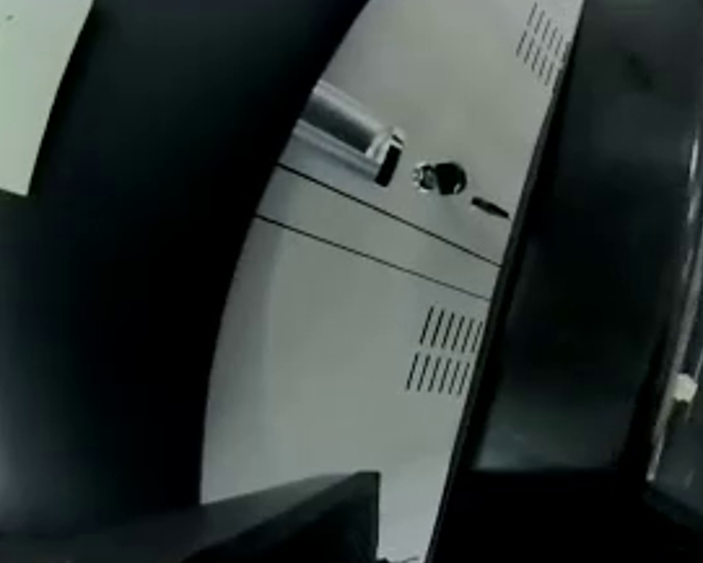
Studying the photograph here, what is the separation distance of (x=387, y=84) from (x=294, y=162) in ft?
0.27

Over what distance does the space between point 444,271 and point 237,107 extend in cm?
18.4

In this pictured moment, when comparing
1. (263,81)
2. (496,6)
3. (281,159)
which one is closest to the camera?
(263,81)

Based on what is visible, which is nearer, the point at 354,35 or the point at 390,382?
the point at 354,35

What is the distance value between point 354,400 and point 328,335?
0.05m

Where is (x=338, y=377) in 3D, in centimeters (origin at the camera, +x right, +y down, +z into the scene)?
(-1.0, 6.3, 26.3)

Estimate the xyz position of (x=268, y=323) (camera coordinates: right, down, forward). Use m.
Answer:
(-0.049, 0.024, 0.239)

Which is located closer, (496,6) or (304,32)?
(304,32)

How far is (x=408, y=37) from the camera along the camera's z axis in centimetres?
24.3

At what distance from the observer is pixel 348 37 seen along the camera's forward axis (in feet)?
0.75

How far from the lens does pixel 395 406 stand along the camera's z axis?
286mm

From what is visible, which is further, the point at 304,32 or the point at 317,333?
the point at 317,333

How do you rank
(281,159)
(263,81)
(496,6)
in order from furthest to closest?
(496,6) → (281,159) → (263,81)

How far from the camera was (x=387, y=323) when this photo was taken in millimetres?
274

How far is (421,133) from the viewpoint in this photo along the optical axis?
0.26 metres

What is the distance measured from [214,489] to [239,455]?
27 millimetres

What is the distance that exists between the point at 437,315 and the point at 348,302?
0.241 feet

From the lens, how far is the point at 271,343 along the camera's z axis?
0.790 ft

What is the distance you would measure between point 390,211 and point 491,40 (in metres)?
0.17

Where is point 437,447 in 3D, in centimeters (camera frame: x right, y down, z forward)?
(6.4, 13.8, 30.6)

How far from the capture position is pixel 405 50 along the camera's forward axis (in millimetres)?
244

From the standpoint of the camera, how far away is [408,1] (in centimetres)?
23.8

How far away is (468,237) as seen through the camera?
0.954 ft
